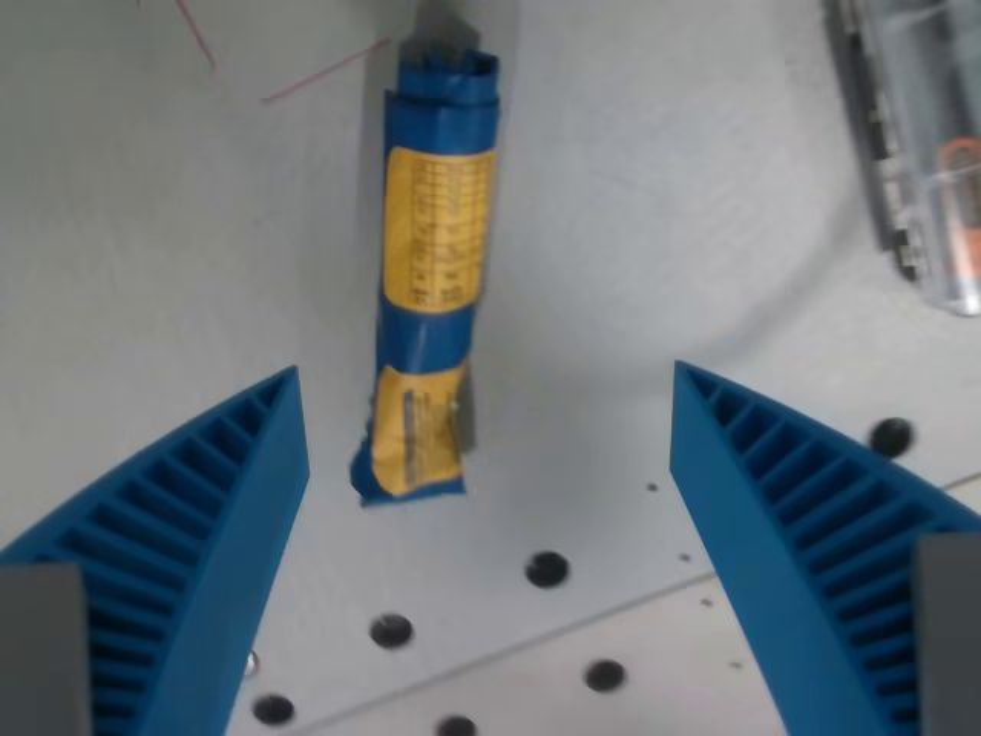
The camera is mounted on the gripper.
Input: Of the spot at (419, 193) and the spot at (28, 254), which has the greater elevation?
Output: It's the spot at (419, 193).
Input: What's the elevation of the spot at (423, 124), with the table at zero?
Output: It's 3.4cm up.
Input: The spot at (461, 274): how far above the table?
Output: Its height is 3.3cm.
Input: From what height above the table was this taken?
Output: It's 30.5cm up.
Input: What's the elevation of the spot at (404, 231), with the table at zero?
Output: It's 3.1cm up.
